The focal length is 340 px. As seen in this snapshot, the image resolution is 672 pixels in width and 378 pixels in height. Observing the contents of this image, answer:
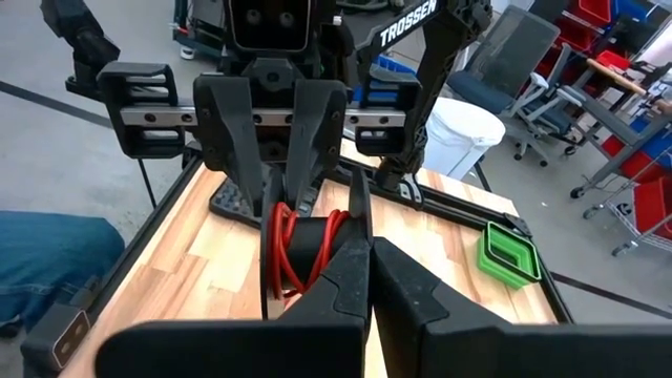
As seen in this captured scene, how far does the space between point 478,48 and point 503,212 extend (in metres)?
2.541

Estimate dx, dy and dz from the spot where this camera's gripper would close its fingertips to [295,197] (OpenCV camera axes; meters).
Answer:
(-0.029, -0.015, 0.043)

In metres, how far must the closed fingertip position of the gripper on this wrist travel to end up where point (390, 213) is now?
0.604

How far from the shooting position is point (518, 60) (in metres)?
2.696

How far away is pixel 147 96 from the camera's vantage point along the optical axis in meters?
0.200

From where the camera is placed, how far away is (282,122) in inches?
8.37

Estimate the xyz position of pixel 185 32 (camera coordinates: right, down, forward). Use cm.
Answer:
(-105.5, -109.8, 233.3)

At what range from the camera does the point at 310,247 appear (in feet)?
0.390

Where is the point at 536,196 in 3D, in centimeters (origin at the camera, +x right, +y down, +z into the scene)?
(168.2, 5.2, 286.5)

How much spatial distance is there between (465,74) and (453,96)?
24.0 centimetres

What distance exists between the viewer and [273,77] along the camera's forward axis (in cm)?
20.1

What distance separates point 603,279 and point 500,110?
137.2cm

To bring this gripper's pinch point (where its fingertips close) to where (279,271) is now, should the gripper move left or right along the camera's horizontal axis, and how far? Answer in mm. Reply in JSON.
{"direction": "left", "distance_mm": 30}

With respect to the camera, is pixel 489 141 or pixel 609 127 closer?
pixel 489 141

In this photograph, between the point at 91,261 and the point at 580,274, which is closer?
the point at 91,261

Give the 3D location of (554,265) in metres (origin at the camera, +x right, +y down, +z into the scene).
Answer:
(1.429, 0.490, 2.218)

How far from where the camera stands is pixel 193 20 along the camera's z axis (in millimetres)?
2367

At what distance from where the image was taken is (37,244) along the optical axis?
1.638 feet

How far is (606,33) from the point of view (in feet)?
12.137

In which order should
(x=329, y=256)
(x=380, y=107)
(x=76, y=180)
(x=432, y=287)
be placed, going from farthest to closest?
1. (x=76, y=180)
2. (x=380, y=107)
3. (x=329, y=256)
4. (x=432, y=287)

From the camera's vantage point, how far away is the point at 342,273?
76 millimetres

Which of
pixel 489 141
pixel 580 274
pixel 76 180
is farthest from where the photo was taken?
pixel 580 274

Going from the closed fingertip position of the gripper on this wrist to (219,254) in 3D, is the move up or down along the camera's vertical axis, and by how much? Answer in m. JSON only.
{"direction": "down", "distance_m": 0.074}

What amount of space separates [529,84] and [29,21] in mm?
3547

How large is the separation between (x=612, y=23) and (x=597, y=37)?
0.737ft

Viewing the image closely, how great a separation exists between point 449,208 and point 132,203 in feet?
4.283

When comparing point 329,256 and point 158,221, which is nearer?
point 329,256
